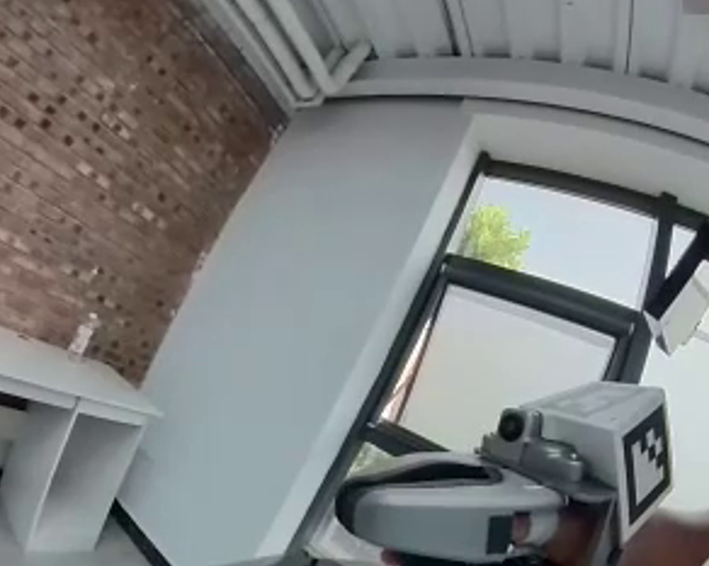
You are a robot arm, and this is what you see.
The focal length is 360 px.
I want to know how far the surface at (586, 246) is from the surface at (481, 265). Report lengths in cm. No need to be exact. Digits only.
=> 51
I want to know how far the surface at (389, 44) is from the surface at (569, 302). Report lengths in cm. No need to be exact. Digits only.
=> 158
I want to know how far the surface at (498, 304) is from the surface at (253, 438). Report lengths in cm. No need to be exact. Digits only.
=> 122
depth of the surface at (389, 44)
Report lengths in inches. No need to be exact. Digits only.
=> 76
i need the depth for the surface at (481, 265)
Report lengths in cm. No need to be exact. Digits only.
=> 165
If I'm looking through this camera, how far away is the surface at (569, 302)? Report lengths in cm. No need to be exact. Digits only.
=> 146
